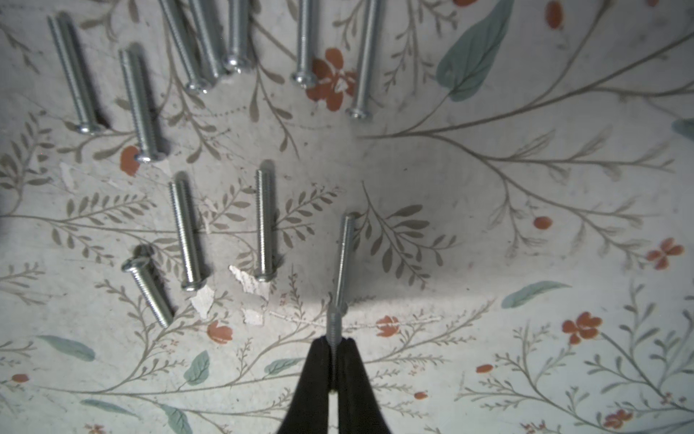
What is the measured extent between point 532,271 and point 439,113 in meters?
0.083

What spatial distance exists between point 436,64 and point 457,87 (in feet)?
0.036

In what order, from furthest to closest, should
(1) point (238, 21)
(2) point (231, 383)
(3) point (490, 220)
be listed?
1. (2) point (231, 383)
2. (3) point (490, 220)
3. (1) point (238, 21)

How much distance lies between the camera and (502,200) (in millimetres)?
102

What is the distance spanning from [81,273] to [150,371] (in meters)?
0.057

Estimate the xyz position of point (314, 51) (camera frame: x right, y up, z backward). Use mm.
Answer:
(-8, 51, -83)

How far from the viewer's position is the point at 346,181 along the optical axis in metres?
0.098

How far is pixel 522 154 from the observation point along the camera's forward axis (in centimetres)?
9.6

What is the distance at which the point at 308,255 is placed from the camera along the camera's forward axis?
0.353 ft

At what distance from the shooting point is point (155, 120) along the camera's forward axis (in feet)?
0.291

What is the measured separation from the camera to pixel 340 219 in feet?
0.337

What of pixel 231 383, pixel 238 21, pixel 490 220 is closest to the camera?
pixel 238 21

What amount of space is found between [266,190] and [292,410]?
66 millimetres

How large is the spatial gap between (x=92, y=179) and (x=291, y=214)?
7.8 centimetres

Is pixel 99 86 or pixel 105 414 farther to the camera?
pixel 105 414

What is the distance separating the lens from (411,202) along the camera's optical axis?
0.101m

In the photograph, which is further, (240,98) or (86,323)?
(86,323)

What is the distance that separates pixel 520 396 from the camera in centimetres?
13.9

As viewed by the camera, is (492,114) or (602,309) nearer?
(492,114)

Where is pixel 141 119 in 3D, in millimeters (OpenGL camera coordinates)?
(-69, 30, -85)

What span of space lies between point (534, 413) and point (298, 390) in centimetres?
15.9

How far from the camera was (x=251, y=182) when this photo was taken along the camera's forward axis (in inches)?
3.82

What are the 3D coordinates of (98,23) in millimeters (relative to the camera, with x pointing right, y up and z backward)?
(-78, 58, -79)
